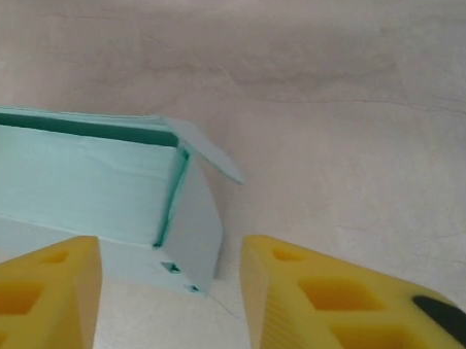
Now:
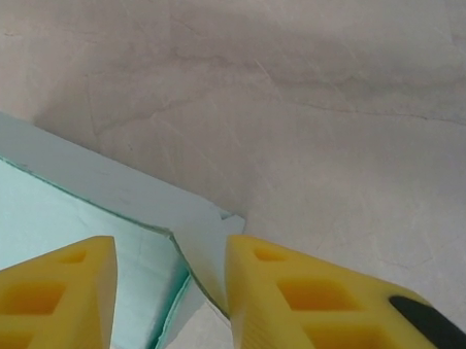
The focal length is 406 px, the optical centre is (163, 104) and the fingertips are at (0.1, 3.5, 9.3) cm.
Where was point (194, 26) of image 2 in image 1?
[162, 39]
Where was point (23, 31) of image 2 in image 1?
[5, 57]
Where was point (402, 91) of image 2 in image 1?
[344, 80]
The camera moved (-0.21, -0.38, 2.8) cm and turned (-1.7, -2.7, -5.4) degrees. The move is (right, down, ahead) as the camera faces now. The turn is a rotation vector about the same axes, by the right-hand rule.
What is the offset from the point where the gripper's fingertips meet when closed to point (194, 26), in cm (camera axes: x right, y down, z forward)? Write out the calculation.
Same point in image 1: (162, 39)
Lens distortion: small
With the camera's turn undone = (162, 39) rotated by (1.7, 2.7, 5.4) degrees = (188, 28)
Disparity in x = 188 - 194 = -6 px, too small to triangulate
Depth ≈ 25.4 cm
Right of the camera = (x - centre x) * depth / focal length = (194 - 163) * 25.4 / 406 = 1.9 cm
Down from the camera = (y - centre y) * depth / focal length = (26 - 104) * 25.4 / 406 = -4.9 cm
From the fingertips = (right, down, depth) - fingertips = (1.9, -4.9, 25.4) - (0.1, 3.5, 9.3) = (1.8, -8.4, 16.1) cm
Between the fingers? no
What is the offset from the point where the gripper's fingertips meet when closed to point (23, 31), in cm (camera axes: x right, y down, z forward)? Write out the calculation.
Same point in image 1: (5, 57)
Lens distortion: small
With the camera's turn undone = (5, 57) rotated by (1.7, 2.7, 5.4) degrees = (32, 32)
Disparity in x = 32 - 23 = 9 px, too small to triangulate
Depth ≈ 30.1 cm
Right of the camera = (x - centre x) * depth / focal length = (23 - 163) * 30.1 / 406 = -10.4 cm
Down from the camera = (y - centre y) * depth / focal length = (31 - 104) * 30.1 / 406 = -5.4 cm
From the fingertips = (right, down, depth) - fingertips = (-10.4, -5.4, 30.1) - (0.1, 3.5, 9.3) = (-10.5, -8.9, 20.8) cm
Between the fingers? no
